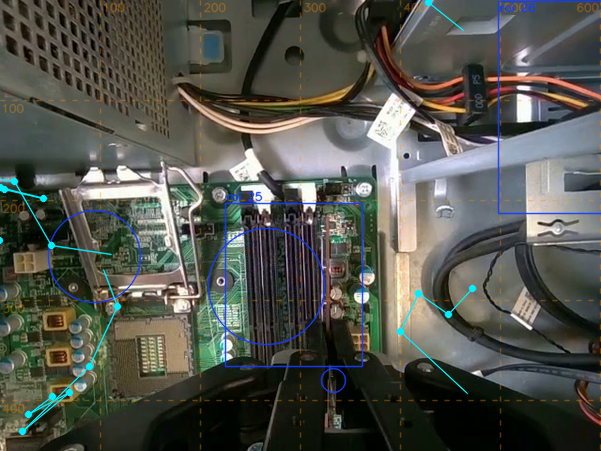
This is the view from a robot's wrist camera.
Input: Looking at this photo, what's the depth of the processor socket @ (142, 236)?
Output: 0.185 metres
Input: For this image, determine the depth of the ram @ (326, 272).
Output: 0.185 metres
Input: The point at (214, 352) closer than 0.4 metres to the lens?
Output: Yes
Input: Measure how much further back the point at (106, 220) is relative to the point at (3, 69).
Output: 0.121 metres
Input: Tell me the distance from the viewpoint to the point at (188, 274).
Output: 0.186 metres
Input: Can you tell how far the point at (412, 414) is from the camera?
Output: 0.080 metres
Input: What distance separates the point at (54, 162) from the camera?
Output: 0.148 metres
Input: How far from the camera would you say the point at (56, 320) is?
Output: 0.181 metres
